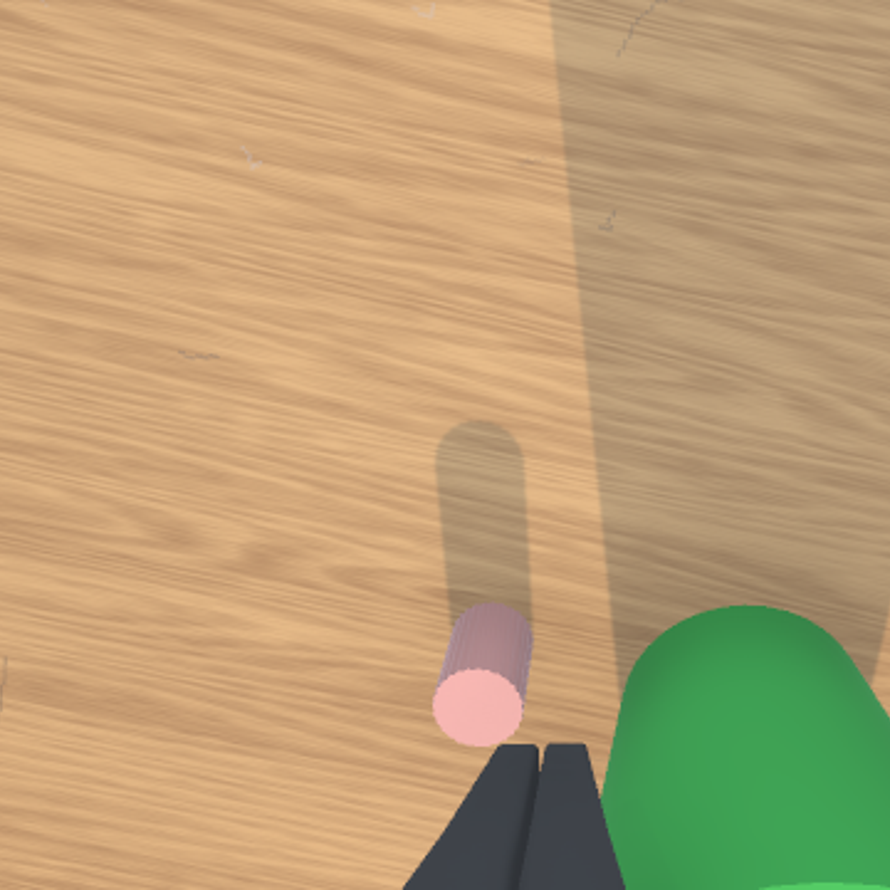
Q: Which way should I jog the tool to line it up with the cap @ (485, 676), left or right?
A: Left
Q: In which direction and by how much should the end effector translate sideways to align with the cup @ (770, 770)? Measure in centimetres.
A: Right by 3.6 centimetres
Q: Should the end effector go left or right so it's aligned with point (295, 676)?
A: Left
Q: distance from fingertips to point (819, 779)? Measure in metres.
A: 0.044 metres
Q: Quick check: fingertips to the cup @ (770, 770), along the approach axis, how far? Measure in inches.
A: 0.4 inches
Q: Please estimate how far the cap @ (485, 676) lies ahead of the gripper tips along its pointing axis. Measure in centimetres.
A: 5.4 centimetres
